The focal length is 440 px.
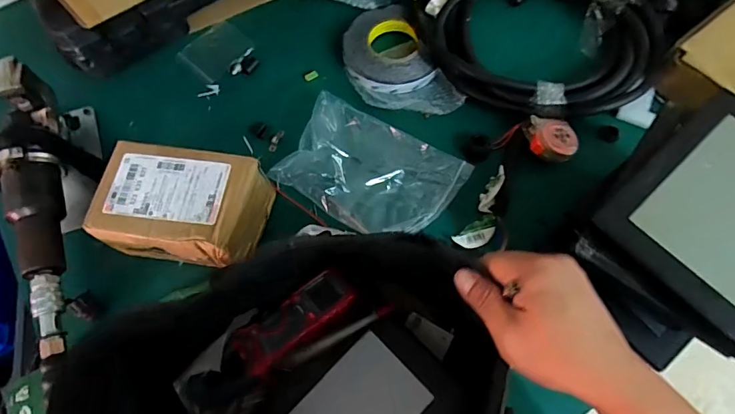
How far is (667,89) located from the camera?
0.607m

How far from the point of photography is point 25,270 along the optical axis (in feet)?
1.552

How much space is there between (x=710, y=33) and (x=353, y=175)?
0.528m

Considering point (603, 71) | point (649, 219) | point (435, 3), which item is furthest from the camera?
point (435, 3)

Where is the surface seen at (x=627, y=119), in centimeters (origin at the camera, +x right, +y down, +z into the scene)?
(36.2, -12.2, 60.9)

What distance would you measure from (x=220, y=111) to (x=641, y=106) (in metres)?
0.601

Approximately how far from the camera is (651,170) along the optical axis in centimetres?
39.8

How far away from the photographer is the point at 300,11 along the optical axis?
69.6cm

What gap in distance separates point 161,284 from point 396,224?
338 millimetres

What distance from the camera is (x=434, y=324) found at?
1.548 feet

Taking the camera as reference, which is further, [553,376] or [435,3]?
[435,3]

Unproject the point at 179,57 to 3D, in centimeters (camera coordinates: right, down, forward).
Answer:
(-29.2, -23.3, 68.1)

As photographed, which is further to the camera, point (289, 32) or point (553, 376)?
point (289, 32)

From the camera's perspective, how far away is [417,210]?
565mm

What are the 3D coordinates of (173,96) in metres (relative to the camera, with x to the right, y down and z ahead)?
(-0.291, -0.166, 0.657)

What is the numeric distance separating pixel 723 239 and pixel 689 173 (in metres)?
0.077

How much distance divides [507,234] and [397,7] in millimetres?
398

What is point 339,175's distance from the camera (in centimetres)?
57.0

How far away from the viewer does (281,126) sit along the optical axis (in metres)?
0.638

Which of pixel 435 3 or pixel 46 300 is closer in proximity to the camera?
pixel 46 300

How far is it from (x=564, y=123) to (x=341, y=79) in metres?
0.318

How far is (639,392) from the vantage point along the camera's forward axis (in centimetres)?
25.6

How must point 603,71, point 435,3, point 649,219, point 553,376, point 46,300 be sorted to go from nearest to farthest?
point 553,376, point 46,300, point 649,219, point 603,71, point 435,3
